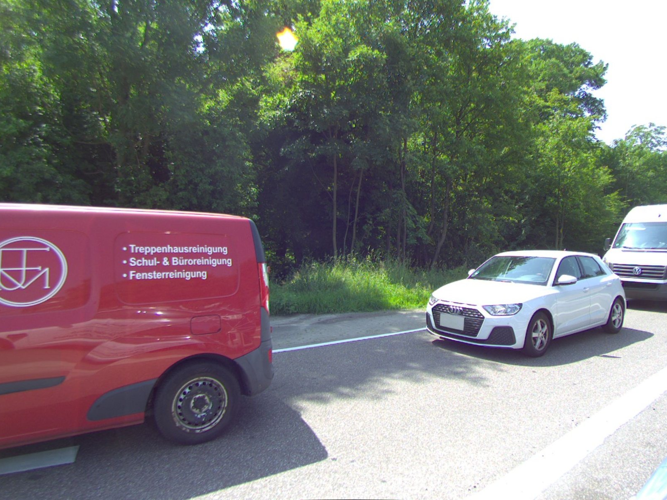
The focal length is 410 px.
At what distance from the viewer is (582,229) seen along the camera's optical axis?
3219cm

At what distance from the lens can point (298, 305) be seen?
9297 millimetres

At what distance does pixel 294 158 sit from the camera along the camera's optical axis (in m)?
17.0

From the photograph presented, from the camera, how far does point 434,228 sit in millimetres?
21157

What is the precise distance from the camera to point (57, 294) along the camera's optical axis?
283 cm

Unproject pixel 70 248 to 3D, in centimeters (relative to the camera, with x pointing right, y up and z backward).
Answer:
(-180, 1, -293)

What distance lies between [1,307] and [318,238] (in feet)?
80.1

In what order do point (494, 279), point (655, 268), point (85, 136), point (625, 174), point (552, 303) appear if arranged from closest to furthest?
point (552, 303) → point (494, 279) → point (655, 268) → point (85, 136) → point (625, 174)

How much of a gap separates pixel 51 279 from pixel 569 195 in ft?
120

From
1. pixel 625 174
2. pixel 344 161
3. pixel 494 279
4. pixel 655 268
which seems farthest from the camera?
pixel 625 174

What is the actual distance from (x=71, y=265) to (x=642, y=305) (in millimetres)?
11671

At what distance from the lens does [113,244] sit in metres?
3.04

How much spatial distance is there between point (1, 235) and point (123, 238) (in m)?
0.69

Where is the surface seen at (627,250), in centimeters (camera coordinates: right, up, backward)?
(739, -1, -1003)

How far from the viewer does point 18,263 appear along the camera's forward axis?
278 cm

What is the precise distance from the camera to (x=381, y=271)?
1172cm

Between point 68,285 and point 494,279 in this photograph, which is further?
point 494,279

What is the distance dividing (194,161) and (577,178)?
90.5 feet

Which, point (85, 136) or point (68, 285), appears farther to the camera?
point (85, 136)

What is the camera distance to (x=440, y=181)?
70.4 ft

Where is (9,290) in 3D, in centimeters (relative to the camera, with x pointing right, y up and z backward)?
(-206, -25, -275)

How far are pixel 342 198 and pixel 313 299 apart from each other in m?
10.4

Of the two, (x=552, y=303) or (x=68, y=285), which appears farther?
(x=552, y=303)
